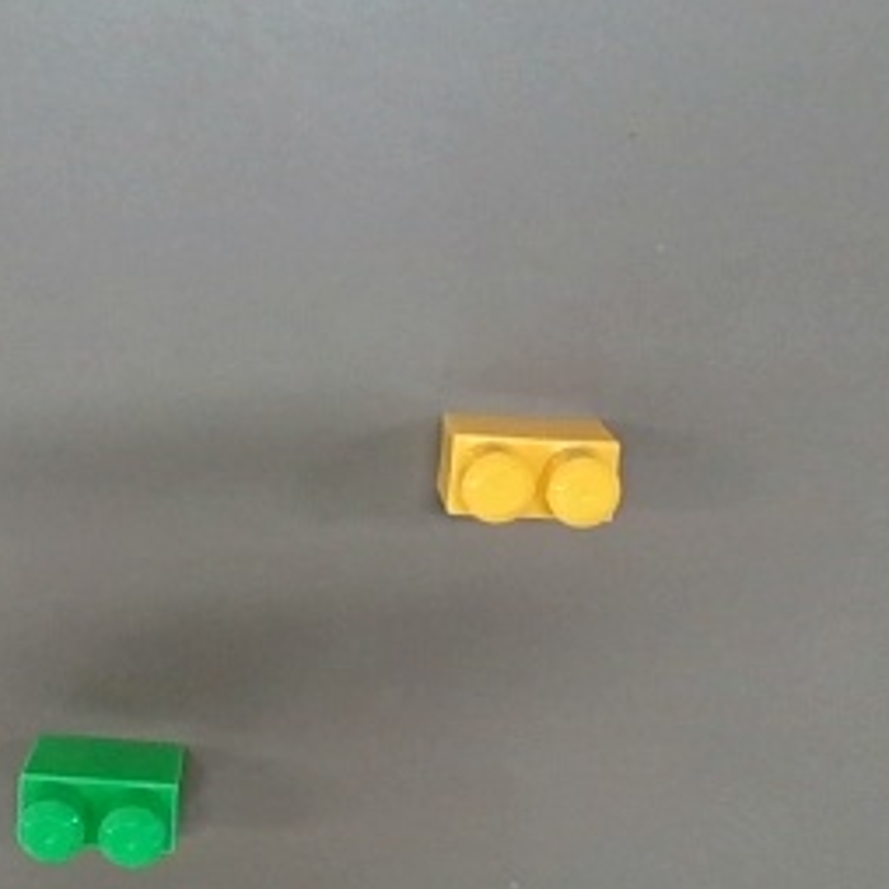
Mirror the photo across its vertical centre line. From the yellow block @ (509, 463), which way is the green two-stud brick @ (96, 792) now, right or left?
Right
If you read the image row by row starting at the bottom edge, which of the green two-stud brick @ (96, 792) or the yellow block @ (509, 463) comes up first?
The green two-stud brick
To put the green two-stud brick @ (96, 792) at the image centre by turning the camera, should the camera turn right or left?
Left
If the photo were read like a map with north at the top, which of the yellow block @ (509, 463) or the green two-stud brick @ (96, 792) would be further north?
The yellow block
